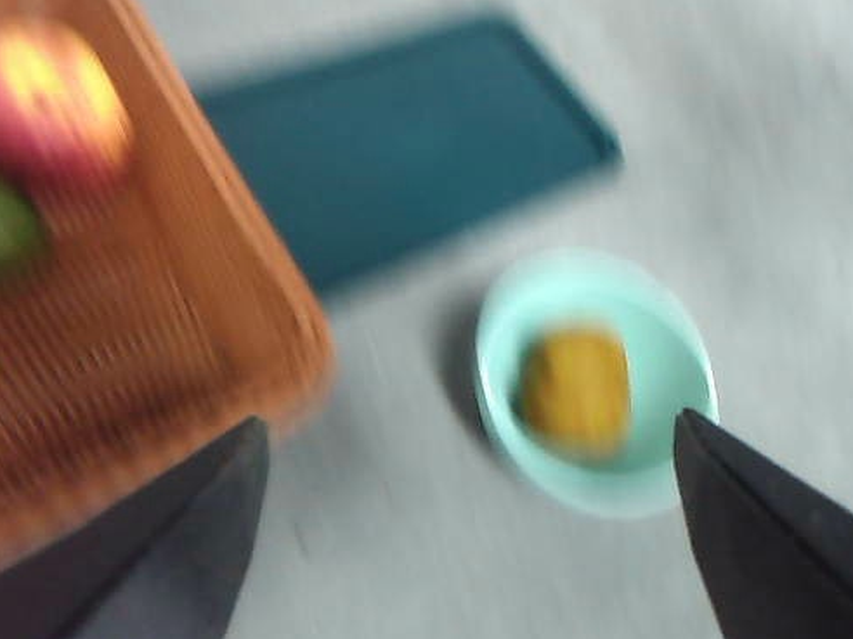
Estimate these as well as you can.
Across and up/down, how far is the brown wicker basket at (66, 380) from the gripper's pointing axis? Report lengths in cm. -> Go 18.1 cm to the left and 10.6 cm down.
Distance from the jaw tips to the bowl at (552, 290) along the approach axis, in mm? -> About 278 mm along the axis.
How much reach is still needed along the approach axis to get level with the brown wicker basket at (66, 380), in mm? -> The brown wicker basket at (66, 380): 201 mm.
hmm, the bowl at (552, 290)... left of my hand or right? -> Confirmed: right.
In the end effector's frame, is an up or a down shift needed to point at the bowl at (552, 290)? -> In the end effector's frame, pointing straight at the bowl at (552, 290) requires the gripper to move down.
